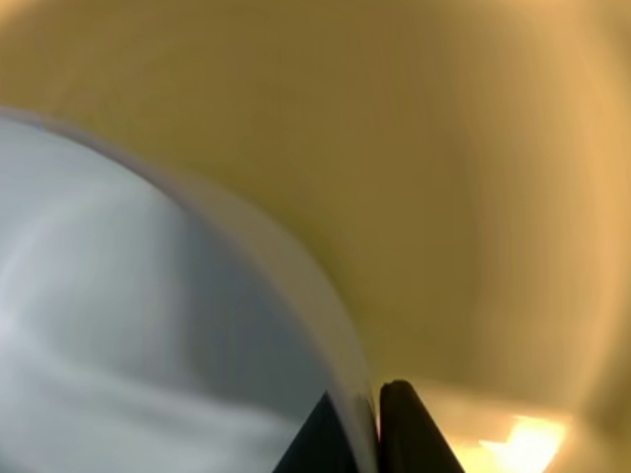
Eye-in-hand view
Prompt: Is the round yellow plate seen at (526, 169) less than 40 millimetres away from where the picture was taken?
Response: No.

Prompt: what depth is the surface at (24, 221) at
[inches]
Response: About 5.1 inches.

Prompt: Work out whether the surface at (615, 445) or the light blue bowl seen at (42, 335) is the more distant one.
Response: It would be the light blue bowl seen at (42, 335).

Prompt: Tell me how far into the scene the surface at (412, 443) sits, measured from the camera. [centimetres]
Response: Maybe 7.0 centimetres.

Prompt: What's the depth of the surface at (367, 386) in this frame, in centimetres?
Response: It's roughly 11.4 centimetres from the lens.

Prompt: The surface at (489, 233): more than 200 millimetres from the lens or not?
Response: No.

